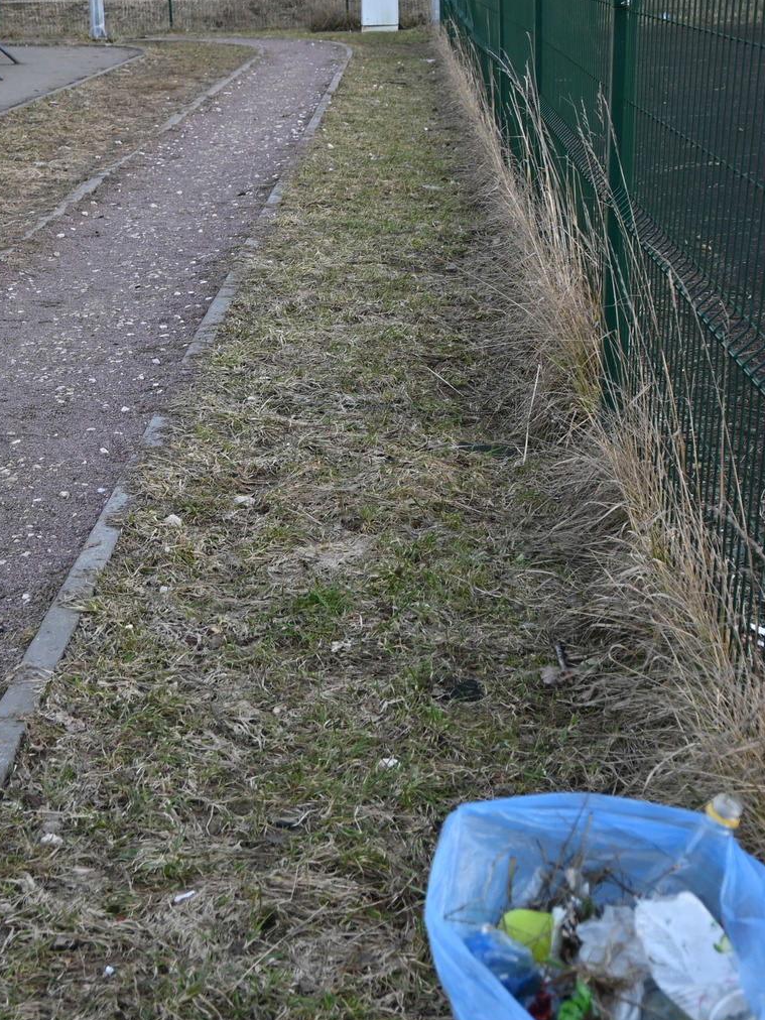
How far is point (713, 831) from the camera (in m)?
2.398
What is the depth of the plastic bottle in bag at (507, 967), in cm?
219.7
